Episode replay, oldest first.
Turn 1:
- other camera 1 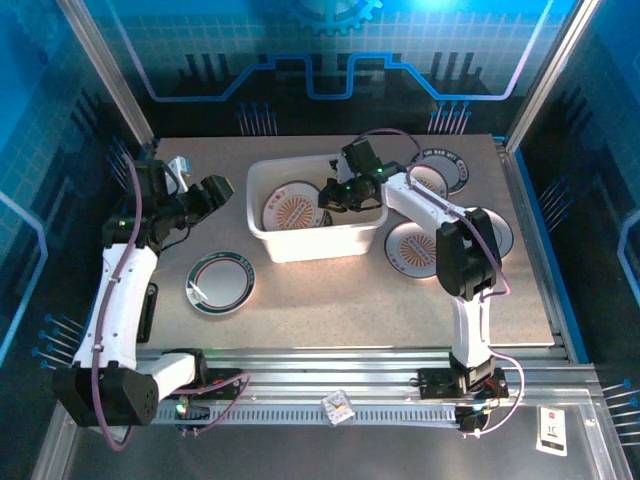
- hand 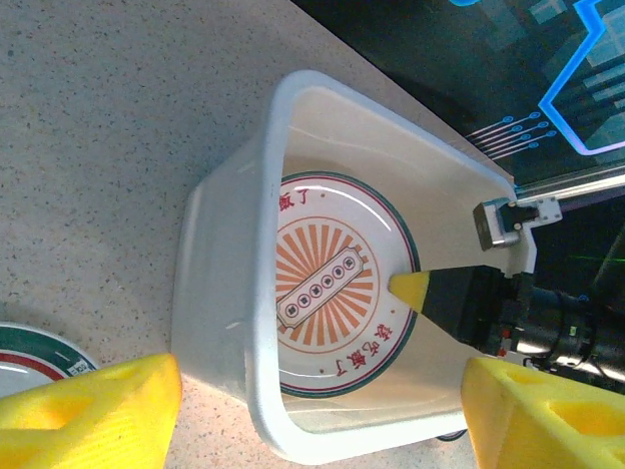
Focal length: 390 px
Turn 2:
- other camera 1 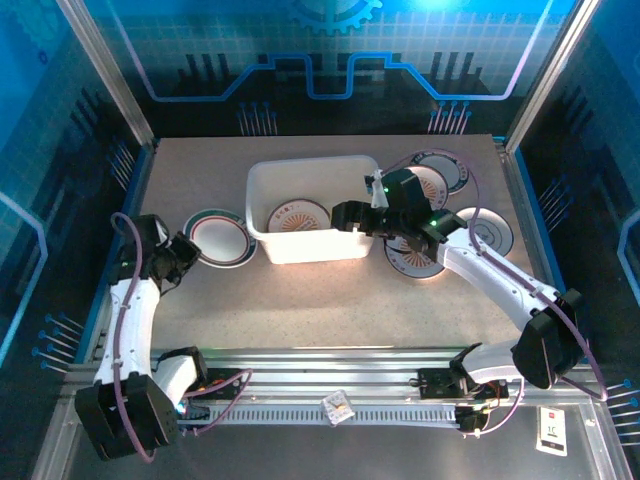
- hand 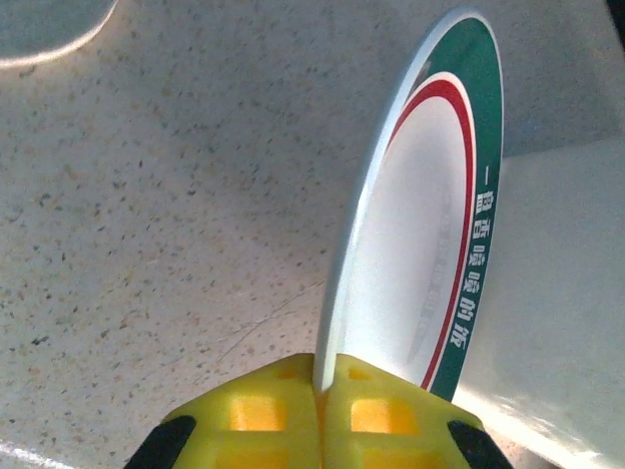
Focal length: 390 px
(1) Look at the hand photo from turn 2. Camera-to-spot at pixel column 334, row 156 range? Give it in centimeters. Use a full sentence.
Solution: The z-distance from the camera to the spot at pixel column 334, row 156 is 25.3 centimeters.
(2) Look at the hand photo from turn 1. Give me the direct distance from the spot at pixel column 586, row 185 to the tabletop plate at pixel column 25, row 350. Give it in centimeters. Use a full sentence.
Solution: The spot at pixel column 586, row 185 and the tabletop plate at pixel column 25, row 350 are 97.1 centimeters apart.
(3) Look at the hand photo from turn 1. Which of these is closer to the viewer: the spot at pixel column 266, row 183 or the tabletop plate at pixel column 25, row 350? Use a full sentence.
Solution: For the spot at pixel column 266, row 183 versus the tabletop plate at pixel column 25, row 350, closer to the camera is the spot at pixel column 266, row 183.
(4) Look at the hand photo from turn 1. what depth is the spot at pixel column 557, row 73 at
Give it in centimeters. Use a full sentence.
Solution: The spot at pixel column 557, row 73 is at a depth of 59.0 centimeters.
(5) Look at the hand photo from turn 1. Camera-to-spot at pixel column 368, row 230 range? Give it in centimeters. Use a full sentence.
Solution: Relative to the camera, the spot at pixel column 368, row 230 sits at a depth of 34.5 centimeters.
